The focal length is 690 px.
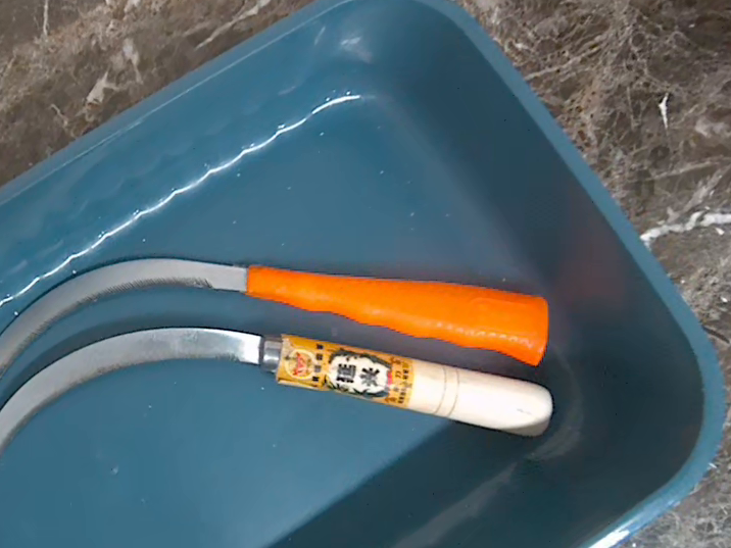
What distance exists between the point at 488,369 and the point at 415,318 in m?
0.047

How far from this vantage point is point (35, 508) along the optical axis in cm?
31.0

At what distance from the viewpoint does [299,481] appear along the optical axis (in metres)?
0.347

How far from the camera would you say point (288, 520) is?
1.121 ft

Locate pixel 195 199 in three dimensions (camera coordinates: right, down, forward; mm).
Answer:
(-90, -38, 364)

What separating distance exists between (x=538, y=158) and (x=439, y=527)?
166 mm

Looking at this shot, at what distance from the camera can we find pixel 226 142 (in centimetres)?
36.3

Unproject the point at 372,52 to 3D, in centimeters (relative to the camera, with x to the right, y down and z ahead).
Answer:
(-0.1, -10.3, 37.0)

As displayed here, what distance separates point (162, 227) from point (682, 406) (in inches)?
9.50

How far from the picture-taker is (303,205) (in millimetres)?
379

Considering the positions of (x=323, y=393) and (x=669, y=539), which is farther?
(x=669, y=539)

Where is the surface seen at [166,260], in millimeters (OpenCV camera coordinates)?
(-102, -7, 350)

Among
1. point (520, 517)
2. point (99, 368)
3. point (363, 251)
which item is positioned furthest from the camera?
point (363, 251)

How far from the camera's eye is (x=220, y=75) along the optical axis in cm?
31.7

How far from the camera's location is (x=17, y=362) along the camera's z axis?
323 millimetres

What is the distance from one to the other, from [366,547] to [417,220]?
0.158 meters

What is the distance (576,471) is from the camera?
363 millimetres

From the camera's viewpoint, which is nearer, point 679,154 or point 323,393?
point 323,393

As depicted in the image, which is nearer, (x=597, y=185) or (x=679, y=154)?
(x=597, y=185)

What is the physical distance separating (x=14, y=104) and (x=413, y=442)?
0.912ft

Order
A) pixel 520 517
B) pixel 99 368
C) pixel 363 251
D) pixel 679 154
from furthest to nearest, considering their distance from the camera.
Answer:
pixel 679 154 > pixel 363 251 > pixel 520 517 > pixel 99 368

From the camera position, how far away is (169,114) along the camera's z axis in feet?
1.027

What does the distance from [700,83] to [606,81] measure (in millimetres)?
48
